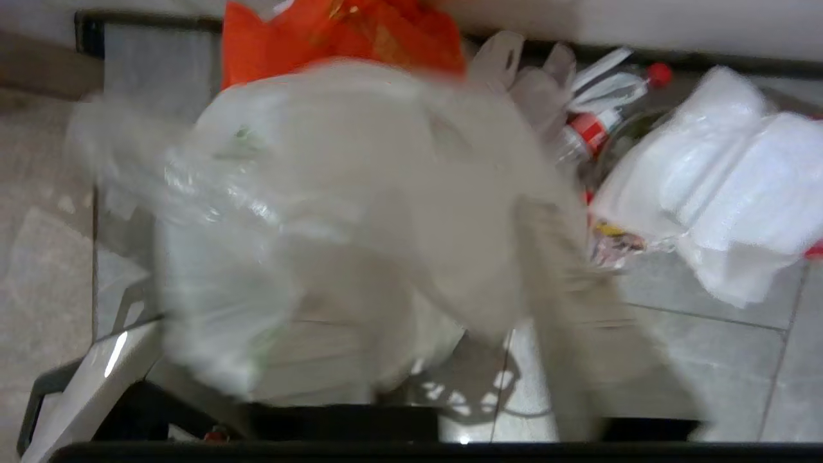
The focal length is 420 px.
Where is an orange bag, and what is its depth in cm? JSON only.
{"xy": [395, 33], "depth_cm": 39.4}
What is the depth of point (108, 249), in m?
0.820
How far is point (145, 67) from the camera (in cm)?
75.6
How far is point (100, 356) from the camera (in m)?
0.551
